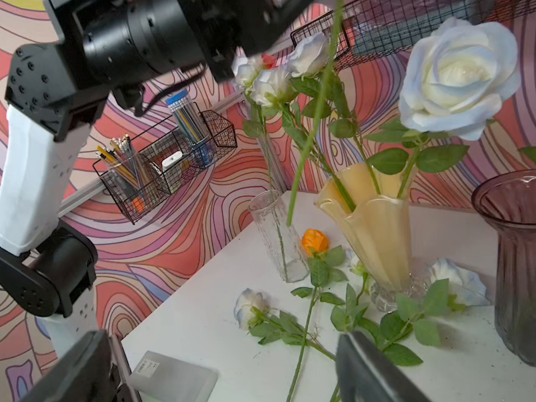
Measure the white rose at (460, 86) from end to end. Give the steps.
Physical size ~ 8.0 cm
Endpoints: (452, 134), (472, 25)
Size in the image = sqrt((472 - 452)**2 + (134 - 25)**2) = 111 px
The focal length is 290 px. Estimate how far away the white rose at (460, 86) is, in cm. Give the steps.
Distance from the camera = focal length * physical size / size in the image = 290 * 8.0 / 111 = 20.9 cm
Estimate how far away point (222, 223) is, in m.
1.020
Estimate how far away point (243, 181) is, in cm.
105.8
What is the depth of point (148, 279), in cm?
88.8
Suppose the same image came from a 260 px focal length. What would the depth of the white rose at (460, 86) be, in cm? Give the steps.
Distance from the camera = focal length * physical size / size in the image = 260 * 8.0 / 111 = 18.7 cm
